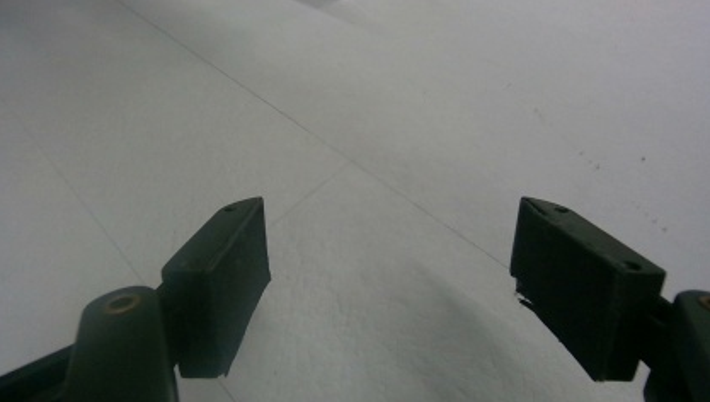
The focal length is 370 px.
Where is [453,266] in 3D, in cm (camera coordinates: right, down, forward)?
(3.7, 2.5, 13.9)

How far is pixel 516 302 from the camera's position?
0.131 metres

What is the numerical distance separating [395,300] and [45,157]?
17.2 centimetres

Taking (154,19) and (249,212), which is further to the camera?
(154,19)

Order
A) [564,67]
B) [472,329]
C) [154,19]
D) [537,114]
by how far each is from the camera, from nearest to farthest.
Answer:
[472,329] → [537,114] → [564,67] → [154,19]

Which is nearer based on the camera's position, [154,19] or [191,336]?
[191,336]

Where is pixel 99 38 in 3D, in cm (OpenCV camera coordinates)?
(-15.9, -10.1, 23.0)

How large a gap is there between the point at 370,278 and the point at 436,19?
188mm

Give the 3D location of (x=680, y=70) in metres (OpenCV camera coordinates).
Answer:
(0.185, -0.074, 0.208)

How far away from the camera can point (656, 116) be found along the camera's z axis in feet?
0.612

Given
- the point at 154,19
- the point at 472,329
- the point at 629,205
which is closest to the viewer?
the point at 472,329

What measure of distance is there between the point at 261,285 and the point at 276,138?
9.9cm

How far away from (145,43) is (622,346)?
26.9 centimetres

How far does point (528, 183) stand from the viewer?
162 millimetres

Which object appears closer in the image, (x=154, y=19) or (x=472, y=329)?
(x=472, y=329)

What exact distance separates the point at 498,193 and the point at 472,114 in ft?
0.164

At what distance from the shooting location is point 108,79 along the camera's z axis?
0.674ft

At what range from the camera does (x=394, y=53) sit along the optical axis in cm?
21.9

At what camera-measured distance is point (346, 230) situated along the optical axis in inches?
5.82

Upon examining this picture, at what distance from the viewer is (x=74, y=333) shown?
0.125 metres

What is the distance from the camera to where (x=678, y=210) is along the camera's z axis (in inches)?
6.02

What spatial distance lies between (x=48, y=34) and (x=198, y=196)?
177 mm

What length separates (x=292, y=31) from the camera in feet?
0.765
